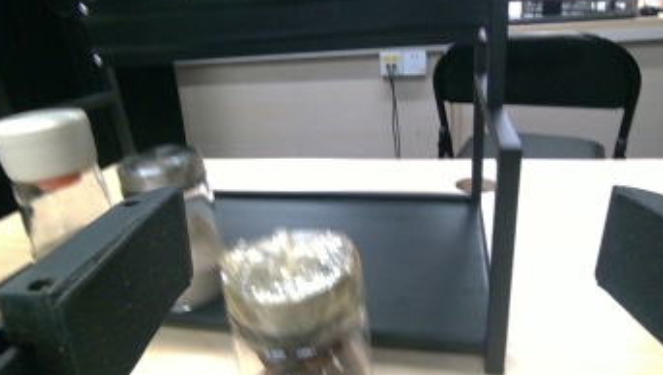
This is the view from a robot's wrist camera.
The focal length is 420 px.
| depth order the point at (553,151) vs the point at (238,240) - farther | point at (553,151) |
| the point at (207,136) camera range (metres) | 2.033 |
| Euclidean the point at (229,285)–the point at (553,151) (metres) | 1.240 |
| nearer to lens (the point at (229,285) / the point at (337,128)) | point at (229,285) |
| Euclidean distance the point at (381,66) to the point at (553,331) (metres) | 1.540 |
